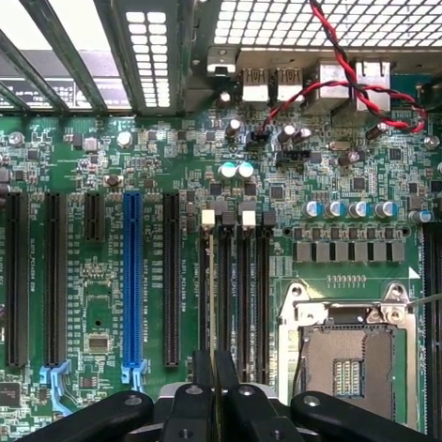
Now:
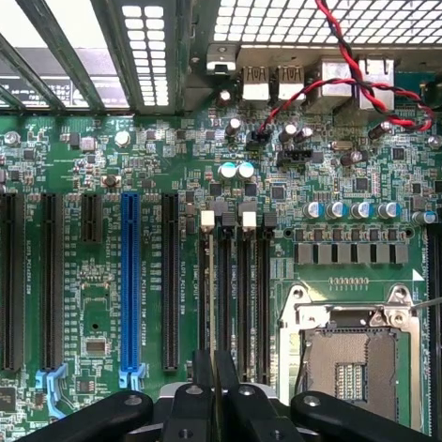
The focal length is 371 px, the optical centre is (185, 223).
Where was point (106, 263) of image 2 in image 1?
[108, 261]
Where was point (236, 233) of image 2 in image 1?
[236, 231]
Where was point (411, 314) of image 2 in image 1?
[407, 311]
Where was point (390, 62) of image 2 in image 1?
[387, 64]
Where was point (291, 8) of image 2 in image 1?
[289, 13]
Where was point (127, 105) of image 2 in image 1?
[129, 106]
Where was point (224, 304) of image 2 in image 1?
[224, 301]
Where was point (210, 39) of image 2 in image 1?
[211, 42]
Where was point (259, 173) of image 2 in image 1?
[258, 173]
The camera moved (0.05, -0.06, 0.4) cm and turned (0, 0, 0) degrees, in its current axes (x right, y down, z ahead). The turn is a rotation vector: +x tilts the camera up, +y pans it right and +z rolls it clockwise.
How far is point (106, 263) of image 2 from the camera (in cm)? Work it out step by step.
In image 1: (108, 261)
Lens distortion: small
Without the rotation = (108, 261) rotated by (0, 0, 0) degrees = (108, 261)
Disparity in x = 108 − 106 = 2 px, too small to triangulate
Depth ≈ 19.5 cm
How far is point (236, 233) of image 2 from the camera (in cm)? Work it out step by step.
In image 1: (236, 231)
Lens distortion: small
Without the rotation = (236, 231) rotated by (0, 0, 0) degrees = (236, 231)
Disparity in y = 231 − 233 = -2 px, too small to triangulate
Depth ≈ 19.5 cm
